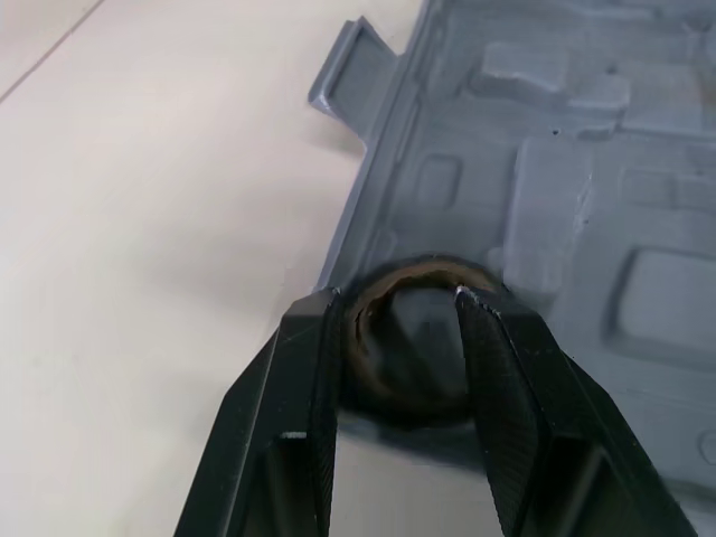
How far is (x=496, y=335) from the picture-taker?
0.073 meters

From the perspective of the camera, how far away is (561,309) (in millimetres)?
107

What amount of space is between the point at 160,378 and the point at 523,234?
0.103 metres

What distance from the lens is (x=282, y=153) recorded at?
5.96 inches

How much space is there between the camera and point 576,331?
104 millimetres

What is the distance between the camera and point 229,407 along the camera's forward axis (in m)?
0.063

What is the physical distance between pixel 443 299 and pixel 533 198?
3.9 centimetres

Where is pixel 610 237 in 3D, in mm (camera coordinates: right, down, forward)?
(67, -7, 116)

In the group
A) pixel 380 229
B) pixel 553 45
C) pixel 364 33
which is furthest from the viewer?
pixel 553 45

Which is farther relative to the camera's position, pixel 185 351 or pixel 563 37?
pixel 563 37

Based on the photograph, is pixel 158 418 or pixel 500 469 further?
pixel 158 418

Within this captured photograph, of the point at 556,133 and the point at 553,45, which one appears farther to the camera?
the point at 553,45

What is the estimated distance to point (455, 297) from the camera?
0.346ft

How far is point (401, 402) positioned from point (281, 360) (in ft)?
0.116

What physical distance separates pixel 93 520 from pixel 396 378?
0.078 metres

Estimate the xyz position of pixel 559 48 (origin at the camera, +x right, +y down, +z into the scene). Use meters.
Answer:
(0.076, -0.081, 0.162)

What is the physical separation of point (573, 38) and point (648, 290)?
0.109 metres

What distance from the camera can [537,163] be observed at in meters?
0.127

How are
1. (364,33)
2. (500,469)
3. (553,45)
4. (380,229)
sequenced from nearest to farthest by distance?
1. (500,469)
2. (380,229)
3. (364,33)
4. (553,45)

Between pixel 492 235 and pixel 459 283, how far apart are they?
2.0cm

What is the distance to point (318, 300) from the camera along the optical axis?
88 mm

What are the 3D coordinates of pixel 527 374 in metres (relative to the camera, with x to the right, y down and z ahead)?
(0.025, 0.016, 0.063)

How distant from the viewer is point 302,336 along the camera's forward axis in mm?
72
